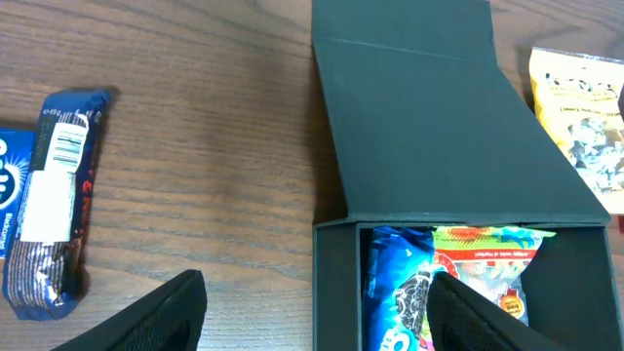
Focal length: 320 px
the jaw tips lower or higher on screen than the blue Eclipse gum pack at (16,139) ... Lower.
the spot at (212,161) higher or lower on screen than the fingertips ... Higher.
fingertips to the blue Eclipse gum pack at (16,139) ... Left by 18 centimeters, up by 1 centimeter and forward by 11 centimeters.
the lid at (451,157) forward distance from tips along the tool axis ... 13 centimeters.
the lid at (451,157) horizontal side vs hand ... Right.
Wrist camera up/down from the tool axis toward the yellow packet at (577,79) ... Up.
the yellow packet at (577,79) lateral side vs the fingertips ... Right.
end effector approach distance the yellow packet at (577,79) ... 26 centimeters.
